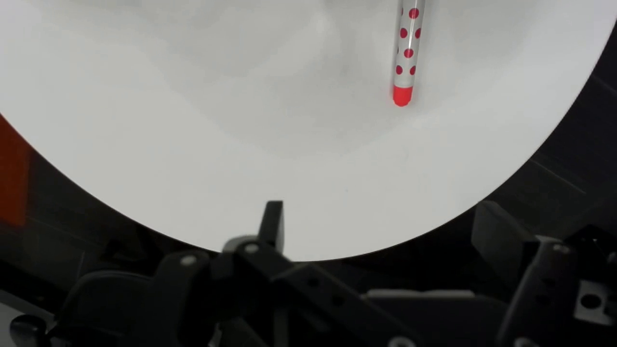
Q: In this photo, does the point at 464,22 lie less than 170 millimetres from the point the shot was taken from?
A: no
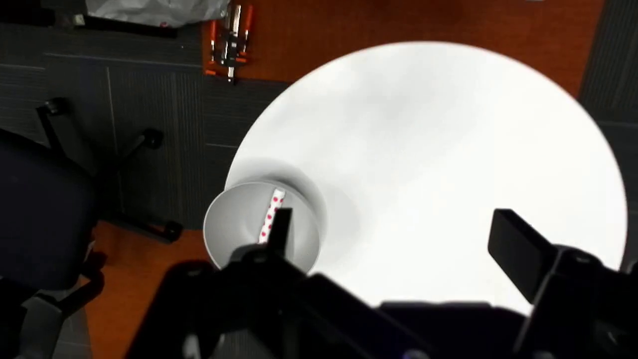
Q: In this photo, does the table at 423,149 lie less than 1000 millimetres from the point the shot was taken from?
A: yes
